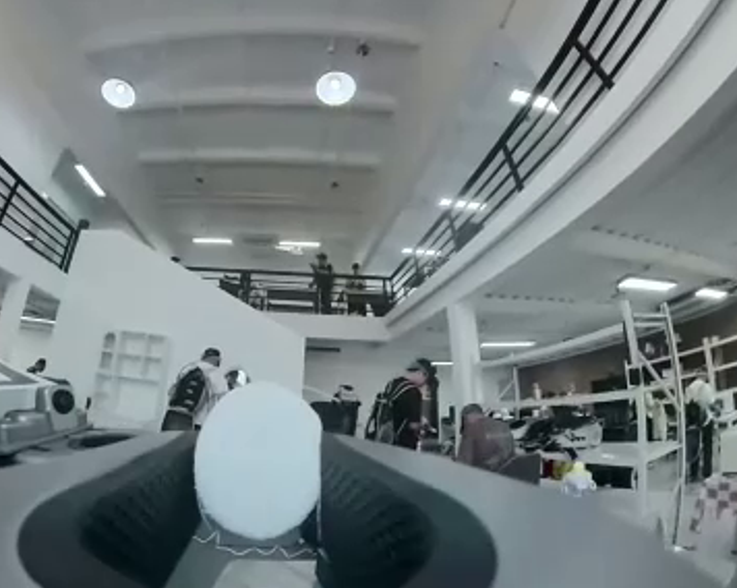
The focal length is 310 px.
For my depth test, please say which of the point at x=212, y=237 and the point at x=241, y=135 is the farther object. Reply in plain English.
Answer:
The point at x=212, y=237 is further away.
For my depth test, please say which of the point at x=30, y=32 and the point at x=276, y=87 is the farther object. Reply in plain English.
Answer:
The point at x=276, y=87 is further away.
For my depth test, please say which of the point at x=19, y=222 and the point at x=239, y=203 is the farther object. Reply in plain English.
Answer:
The point at x=239, y=203 is further away.
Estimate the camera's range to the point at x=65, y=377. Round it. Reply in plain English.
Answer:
Somewhere near 2.9 m.
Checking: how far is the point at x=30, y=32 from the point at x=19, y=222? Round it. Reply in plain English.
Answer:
Roughly 2.8 m.
